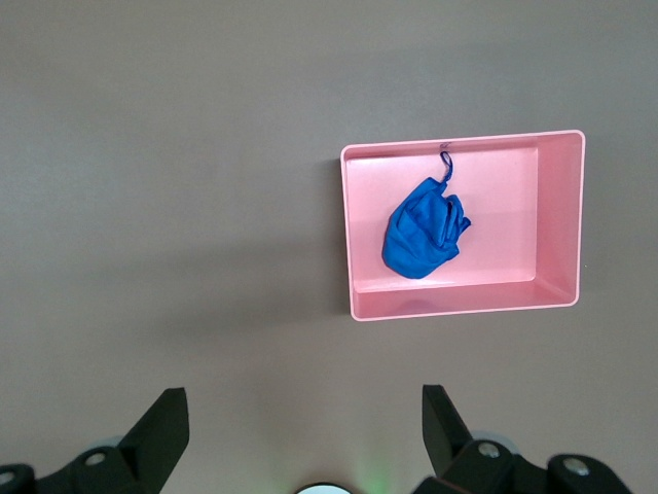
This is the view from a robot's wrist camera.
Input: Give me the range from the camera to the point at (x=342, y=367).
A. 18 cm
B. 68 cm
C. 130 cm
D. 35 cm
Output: B.
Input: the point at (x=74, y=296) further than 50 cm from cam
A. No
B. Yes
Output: B.
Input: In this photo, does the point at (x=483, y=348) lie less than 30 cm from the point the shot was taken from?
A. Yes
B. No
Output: B.
